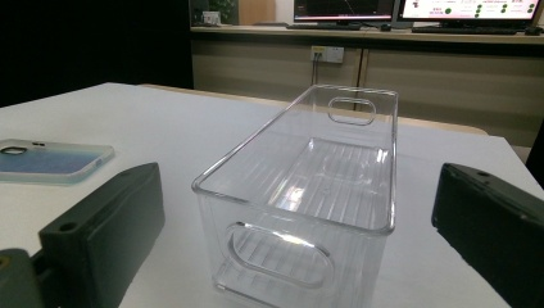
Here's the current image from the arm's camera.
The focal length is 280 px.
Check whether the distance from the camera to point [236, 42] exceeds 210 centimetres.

no

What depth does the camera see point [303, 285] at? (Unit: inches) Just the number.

5.8

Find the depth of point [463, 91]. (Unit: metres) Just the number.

1.325

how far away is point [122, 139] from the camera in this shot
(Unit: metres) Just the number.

0.379

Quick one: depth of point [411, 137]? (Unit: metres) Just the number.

0.380

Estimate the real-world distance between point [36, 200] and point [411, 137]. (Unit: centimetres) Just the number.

42.9

